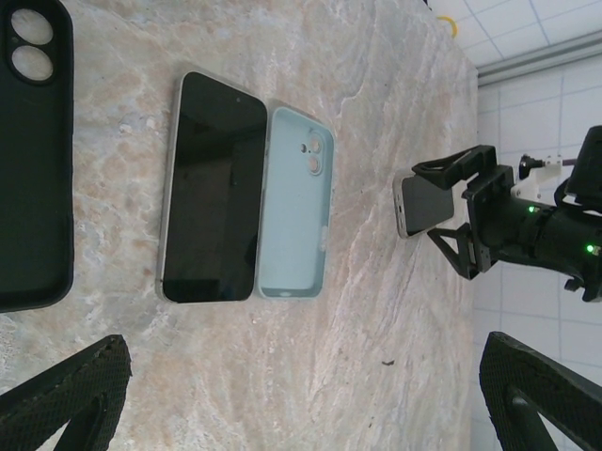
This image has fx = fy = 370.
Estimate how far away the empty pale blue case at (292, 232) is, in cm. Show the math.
True span ≈ 15.6 cm
Edges: (288, 297), (302, 113)
Apparent span = √((302 - 288)² + (297 - 113)²) = 185 px
Depth = focal length · true span / apparent span = 370 · 15.6 / 185 = 31.2 cm
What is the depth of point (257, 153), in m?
0.27
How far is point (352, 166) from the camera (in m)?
0.37
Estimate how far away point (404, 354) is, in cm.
44.3
